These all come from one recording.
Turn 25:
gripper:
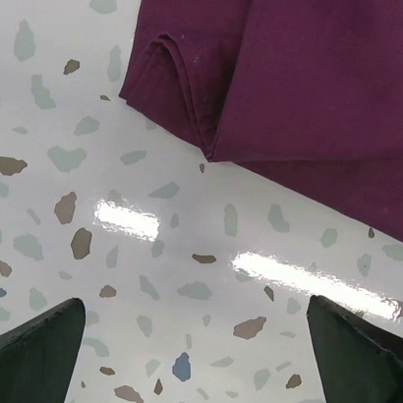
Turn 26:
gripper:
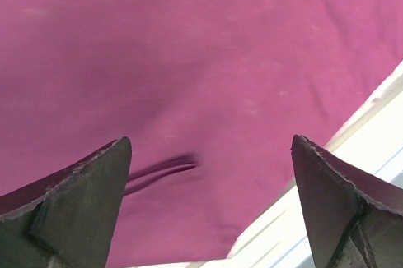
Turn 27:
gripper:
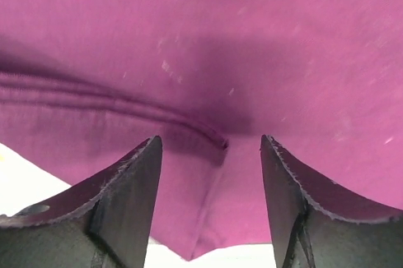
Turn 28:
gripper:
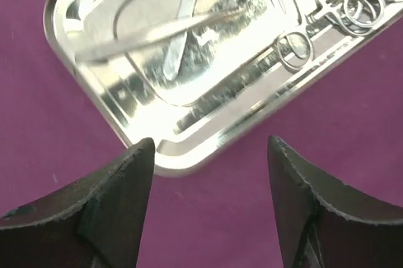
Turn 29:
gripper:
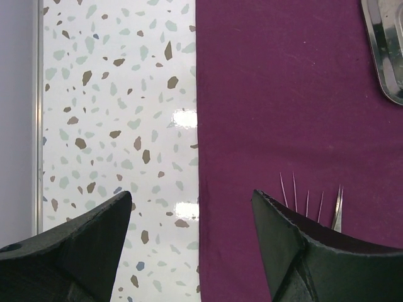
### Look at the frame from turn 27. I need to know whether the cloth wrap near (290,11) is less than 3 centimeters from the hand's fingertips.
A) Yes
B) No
B

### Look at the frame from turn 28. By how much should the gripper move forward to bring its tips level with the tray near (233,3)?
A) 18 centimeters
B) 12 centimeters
B

